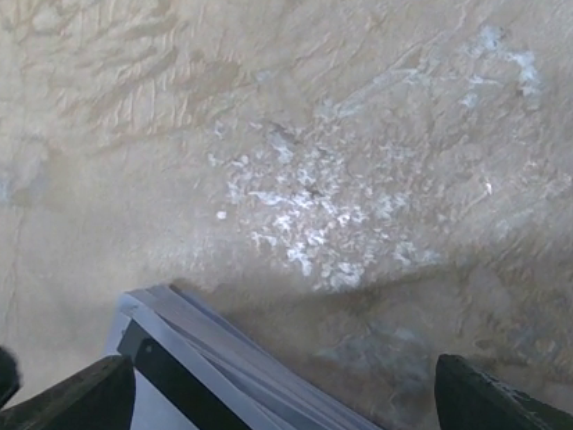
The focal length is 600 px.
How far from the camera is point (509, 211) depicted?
5.51 inches

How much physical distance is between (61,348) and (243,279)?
0.279ft

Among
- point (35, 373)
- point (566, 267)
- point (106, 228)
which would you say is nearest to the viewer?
point (566, 267)

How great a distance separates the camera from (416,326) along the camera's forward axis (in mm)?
153

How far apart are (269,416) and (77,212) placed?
0.328 feet

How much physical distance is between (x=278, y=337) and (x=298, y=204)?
0.039 m

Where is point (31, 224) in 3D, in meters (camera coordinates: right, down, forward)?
(-0.092, 0.003, 0.217)

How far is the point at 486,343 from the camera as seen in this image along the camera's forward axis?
0.474 feet

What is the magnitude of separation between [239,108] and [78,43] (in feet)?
0.213

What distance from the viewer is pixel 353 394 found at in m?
0.162

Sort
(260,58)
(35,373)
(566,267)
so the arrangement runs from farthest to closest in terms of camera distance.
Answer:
(35,373), (260,58), (566,267)

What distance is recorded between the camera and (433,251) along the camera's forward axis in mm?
149

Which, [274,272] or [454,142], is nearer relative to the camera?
[454,142]

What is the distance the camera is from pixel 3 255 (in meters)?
0.227

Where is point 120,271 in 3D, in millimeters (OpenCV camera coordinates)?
(-55, 19, 199)

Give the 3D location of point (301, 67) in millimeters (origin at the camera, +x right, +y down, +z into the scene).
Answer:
(4, -38, 162)

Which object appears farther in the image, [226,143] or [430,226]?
[226,143]

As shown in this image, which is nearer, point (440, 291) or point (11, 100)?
point (440, 291)

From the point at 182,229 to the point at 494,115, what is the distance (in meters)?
0.095

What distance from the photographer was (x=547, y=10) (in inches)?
5.26

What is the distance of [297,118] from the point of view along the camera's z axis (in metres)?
0.164

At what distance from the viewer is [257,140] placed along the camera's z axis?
0.559 ft

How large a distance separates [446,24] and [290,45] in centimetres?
4.1
